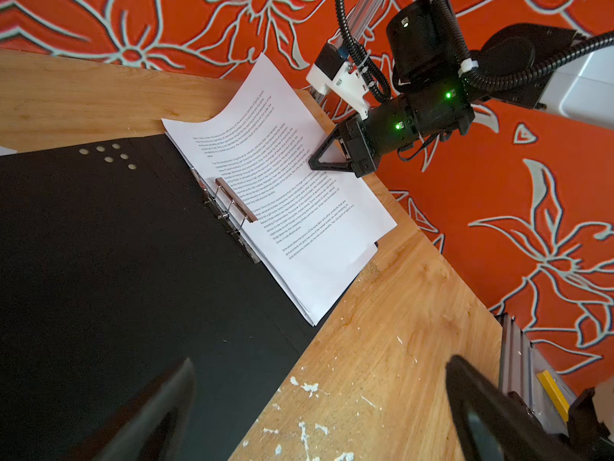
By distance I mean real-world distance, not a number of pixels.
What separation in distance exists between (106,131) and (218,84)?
9.34 inches

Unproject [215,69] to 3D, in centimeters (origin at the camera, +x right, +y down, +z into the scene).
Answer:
(-17.5, -29.2, 49.7)

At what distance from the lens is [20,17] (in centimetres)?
30.2

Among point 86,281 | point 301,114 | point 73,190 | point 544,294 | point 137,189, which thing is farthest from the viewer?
point 544,294

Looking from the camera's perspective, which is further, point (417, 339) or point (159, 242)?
point (417, 339)

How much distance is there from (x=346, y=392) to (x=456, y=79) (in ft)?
1.11

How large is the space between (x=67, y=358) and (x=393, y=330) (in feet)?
1.15

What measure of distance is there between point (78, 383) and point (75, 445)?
34mm

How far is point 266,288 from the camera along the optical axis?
0.30 meters

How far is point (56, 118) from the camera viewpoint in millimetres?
282

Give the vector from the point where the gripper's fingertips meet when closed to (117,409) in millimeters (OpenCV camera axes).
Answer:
(-136, 69, 95)

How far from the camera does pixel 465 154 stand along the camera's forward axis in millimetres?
566

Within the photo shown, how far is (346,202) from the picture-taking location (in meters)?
0.41

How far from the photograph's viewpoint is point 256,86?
0.40m

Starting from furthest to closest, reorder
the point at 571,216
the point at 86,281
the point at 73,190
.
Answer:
the point at 571,216, the point at 73,190, the point at 86,281

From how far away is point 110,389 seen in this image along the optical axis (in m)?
0.19

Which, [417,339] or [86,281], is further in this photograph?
[417,339]

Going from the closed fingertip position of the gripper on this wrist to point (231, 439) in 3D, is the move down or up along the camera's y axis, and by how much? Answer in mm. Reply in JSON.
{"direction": "down", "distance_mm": 107}

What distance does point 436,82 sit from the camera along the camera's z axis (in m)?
0.28

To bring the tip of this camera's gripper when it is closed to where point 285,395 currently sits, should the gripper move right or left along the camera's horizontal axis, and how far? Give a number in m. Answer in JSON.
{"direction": "left", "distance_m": 0.023}

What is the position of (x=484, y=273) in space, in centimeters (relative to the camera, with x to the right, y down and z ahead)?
(43.4, 9.7, 61.3)

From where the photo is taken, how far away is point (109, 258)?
0.776 feet

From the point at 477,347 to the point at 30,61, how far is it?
74.6 cm

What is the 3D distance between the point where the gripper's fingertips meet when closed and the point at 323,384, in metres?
0.21

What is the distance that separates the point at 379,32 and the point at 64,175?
0.67m

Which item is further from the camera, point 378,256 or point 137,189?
point 378,256

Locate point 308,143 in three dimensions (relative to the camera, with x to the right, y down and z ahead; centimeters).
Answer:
(0.4, -12.6, 39.2)
